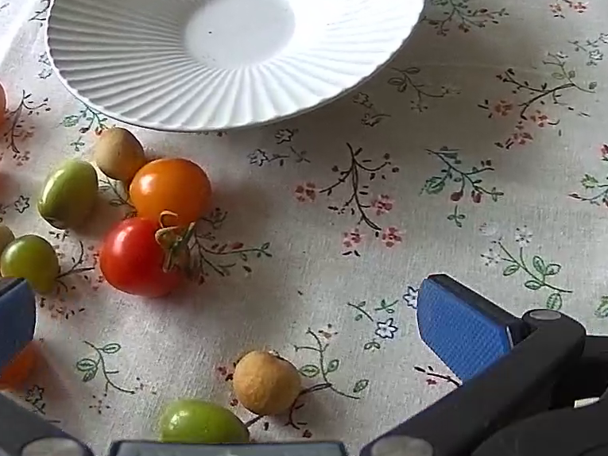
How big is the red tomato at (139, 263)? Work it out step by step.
True size ~ 3.4 cm
Opposite edges: (116, 225), (159, 296)
Apparent size = sqrt((159 - 116)**2 + (296 - 225)**2) = 83 px
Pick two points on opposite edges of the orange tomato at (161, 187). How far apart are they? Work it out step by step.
True size ~ 3.6 cm
Opposite edges: (132, 181), (211, 198)
Apparent size = sqrt((211 - 132)**2 + (198 - 181)**2) = 81 px
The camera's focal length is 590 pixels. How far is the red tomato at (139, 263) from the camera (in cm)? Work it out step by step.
Depth = focal length * true size / apparent size = 590 * 3.4 / 83 = 24.2 cm
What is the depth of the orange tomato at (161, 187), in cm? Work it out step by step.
Depth = focal length * true size / apparent size = 590 * 3.6 / 81 = 26.2 cm
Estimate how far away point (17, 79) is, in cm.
35.6
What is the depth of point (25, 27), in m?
0.382
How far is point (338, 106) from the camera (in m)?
0.297
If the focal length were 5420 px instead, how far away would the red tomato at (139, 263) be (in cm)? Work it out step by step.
Depth = focal length * true size / apparent size = 5420 * 3.4 / 83 = 222.0 cm
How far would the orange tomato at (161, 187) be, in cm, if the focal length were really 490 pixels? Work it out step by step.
Depth = focal length * true size / apparent size = 490 * 3.6 / 81 = 21.8 cm
